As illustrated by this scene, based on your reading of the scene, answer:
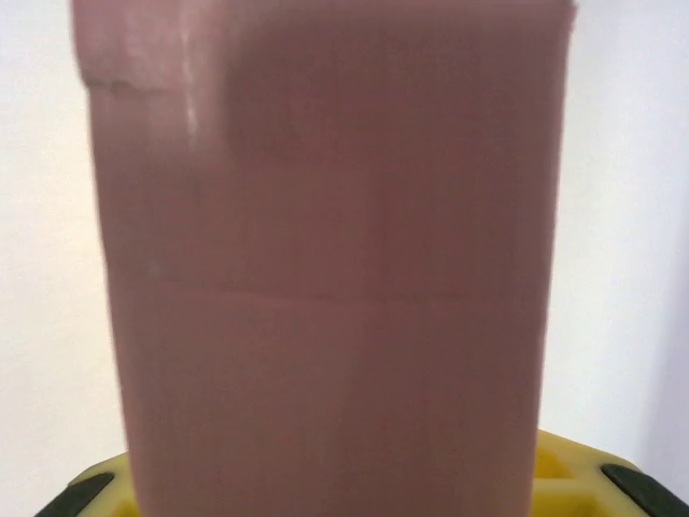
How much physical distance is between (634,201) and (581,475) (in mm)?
323

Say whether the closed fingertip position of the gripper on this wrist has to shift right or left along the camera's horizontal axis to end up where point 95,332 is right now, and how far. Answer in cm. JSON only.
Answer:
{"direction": "left", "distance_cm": 8.5}

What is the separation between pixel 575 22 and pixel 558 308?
181 millimetres

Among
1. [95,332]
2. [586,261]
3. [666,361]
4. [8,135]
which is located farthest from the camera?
[666,361]

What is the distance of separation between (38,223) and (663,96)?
0.376 m

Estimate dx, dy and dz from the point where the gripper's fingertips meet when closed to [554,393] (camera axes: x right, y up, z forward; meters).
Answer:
(0.163, -0.071, 0.236)

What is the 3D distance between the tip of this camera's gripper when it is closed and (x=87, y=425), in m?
0.109

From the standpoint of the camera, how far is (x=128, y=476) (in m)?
0.062

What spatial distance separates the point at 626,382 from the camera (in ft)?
1.324

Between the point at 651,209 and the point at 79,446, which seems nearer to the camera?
the point at 79,446

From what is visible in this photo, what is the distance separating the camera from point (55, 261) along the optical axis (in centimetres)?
12.8

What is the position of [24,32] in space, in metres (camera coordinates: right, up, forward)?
(-0.086, 0.060, 0.111)

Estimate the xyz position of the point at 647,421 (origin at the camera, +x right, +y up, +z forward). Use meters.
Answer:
(0.343, -0.186, 0.474)

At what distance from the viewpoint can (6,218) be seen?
11.9 centimetres

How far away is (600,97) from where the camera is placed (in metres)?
0.256

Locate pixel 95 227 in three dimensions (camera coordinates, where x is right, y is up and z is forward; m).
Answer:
(-0.079, 0.010, 0.132)

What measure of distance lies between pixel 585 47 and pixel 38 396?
304 millimetres

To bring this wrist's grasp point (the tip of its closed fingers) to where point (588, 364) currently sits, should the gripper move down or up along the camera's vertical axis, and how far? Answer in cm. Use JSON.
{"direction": "down", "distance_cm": 5.3}

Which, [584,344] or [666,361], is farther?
[666,361]

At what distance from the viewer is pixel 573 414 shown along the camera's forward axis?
36.0 centimetres

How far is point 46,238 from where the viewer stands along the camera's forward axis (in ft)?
0.412

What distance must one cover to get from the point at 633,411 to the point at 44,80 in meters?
0.547

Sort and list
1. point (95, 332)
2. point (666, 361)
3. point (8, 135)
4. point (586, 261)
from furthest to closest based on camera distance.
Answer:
point (666, 361) > point (586, 261) > point (95, 332) > point (8, 135)

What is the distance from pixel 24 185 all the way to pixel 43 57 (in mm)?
36

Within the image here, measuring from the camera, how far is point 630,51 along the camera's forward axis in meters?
0.260

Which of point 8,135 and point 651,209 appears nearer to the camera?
point 8,135

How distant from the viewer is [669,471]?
47.8cm
